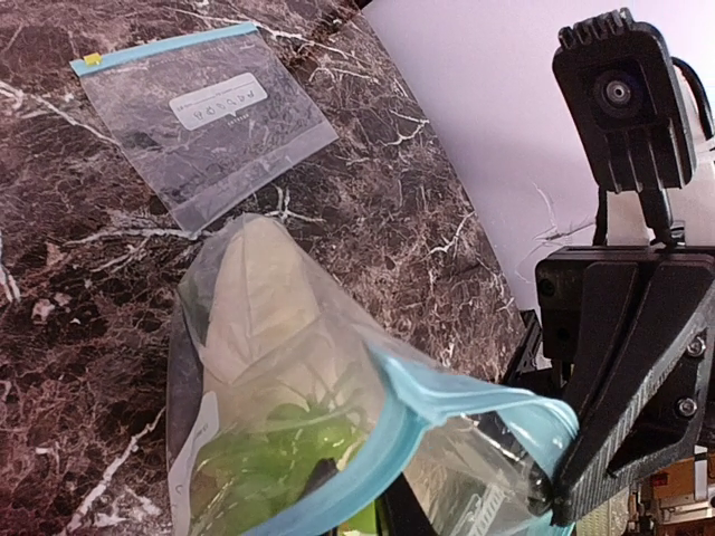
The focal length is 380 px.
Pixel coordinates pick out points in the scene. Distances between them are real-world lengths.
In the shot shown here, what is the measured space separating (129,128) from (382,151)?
1.048ft

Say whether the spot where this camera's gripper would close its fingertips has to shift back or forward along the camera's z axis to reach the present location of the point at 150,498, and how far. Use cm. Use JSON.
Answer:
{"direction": "forward", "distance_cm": 9.3}

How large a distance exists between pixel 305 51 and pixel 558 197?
1.585ft

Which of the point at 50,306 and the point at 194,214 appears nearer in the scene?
the point at 50,306

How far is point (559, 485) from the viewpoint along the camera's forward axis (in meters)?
0.062

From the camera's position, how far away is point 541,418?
6.5cm

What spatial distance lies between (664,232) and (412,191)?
1.350 ft

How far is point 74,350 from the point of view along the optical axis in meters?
0.185

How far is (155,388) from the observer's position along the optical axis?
214 millimetres

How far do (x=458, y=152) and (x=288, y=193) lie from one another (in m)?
0.456

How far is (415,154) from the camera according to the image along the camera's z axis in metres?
0.538

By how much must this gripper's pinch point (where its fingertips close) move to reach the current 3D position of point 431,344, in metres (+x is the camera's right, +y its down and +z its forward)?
(0.093, 0.031, 0.332)

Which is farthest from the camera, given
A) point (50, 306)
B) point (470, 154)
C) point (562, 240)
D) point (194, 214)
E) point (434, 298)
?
point (470, 154)

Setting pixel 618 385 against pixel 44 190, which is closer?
pixel 618 385

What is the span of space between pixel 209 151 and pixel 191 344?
163mm

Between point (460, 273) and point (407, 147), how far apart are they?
0.195 meters

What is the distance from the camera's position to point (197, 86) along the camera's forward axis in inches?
11.93

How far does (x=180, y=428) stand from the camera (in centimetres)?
21.1

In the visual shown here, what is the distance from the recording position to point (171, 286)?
0.243 metres

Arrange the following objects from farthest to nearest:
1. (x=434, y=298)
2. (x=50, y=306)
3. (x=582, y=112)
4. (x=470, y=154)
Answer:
(x=470, y=154) > (x=434, y=298) > (x=50, y=306) > (x=582, y=112)

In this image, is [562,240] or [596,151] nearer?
[596,151]

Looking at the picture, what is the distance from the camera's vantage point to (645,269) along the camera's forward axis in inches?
3.79

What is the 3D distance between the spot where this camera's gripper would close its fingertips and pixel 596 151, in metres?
0.118

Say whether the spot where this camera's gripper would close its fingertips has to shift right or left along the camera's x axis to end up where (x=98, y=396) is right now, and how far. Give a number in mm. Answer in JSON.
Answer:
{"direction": "left", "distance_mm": 151}

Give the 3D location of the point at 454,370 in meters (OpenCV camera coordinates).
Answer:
(0.129, 0.121, 0.442)

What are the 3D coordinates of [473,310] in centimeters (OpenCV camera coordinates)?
(17.5, 5.8, 51.6)

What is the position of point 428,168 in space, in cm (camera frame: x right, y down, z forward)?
(12.2, -15.3, 55.6)
